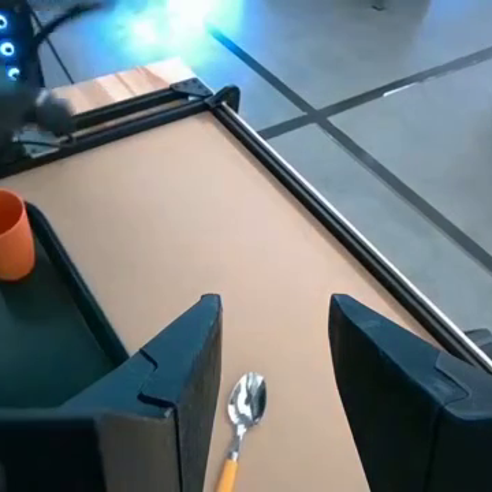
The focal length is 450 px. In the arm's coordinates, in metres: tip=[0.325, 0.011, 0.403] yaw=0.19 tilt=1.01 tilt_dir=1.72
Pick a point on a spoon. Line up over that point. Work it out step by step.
Spoon: pixel (245, 405)
Spot straight below the gripper: below the picture
Error right in the picture ≈ 0.018 m
Error up in the picture ≈ 0.111 m
Picture right, in the arm's axes = (cos(yaw), sin(yaw)) = (cos(0.19), sin(0.19)) = (0.982, 0.189)
Picture up, in the arm's axes = (-sin(yaw), cos(yaw)) = (-0.189, 0.982)
Move = error right × picture right + error up × picture up = 0.018 × (0.982, 0.189) + 0.111 × (-0.189, 0.982) = (-0.003, 0.112) m
Target = tip + move = (0.325, 0.011) + (-0.003, 0.112) = (0.322, 0.123) m
Distance to move = √((-0.003)² + 0.112²) = 0.112 m
Lined up before moving (within 0.02 m)? 0.112 ≥ 0.02, so no
